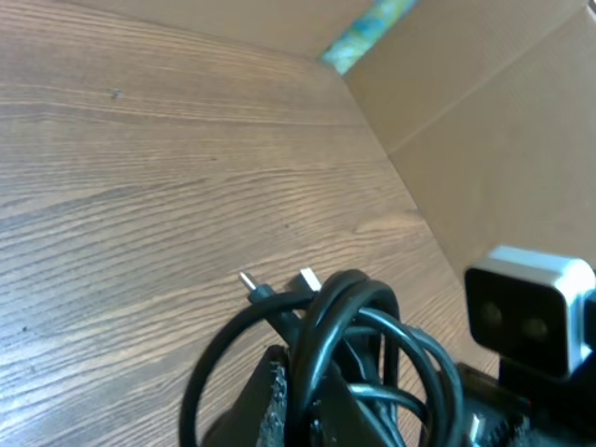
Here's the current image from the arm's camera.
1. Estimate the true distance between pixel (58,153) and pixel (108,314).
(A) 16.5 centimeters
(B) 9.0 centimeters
A
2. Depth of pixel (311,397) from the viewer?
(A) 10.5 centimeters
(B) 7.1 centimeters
B
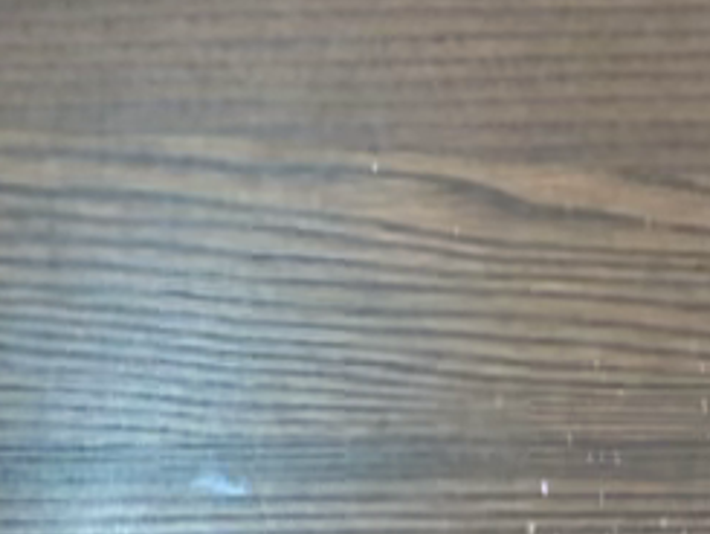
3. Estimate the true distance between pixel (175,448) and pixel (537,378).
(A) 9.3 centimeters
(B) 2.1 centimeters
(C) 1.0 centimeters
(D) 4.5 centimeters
A
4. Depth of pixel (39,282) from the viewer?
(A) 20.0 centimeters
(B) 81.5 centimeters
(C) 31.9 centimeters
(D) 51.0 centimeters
A
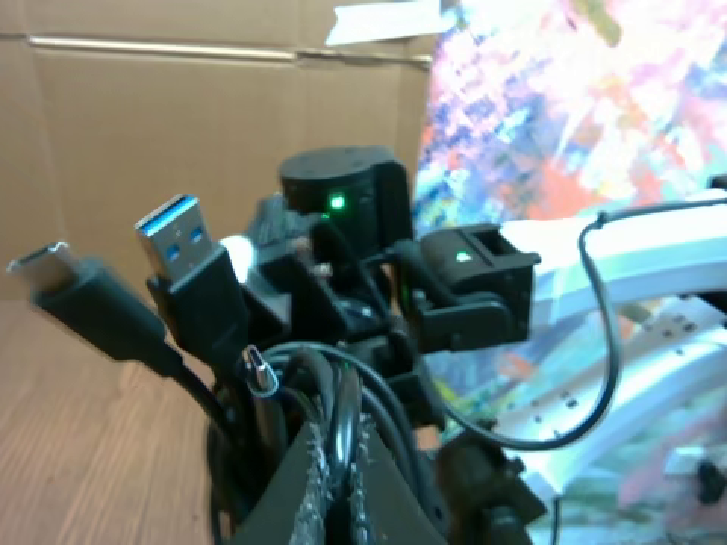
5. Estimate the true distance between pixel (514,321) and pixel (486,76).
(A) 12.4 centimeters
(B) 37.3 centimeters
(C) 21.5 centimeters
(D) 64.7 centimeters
D
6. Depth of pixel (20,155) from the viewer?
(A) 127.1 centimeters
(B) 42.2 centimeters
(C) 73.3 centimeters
C
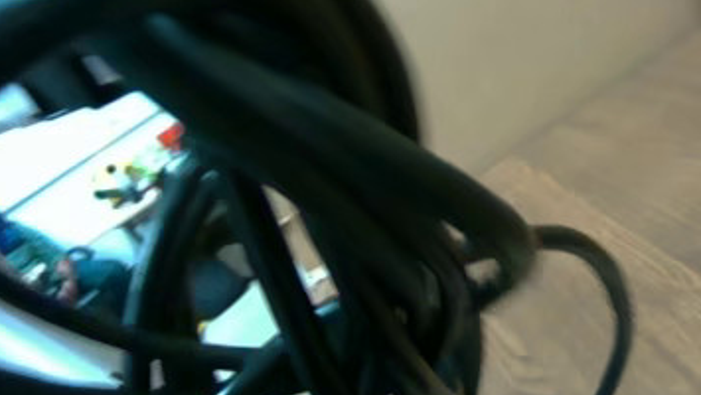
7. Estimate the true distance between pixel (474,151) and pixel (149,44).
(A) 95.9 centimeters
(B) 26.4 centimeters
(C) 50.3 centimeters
A
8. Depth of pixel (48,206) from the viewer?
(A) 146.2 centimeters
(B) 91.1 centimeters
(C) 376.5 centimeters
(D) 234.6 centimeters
C
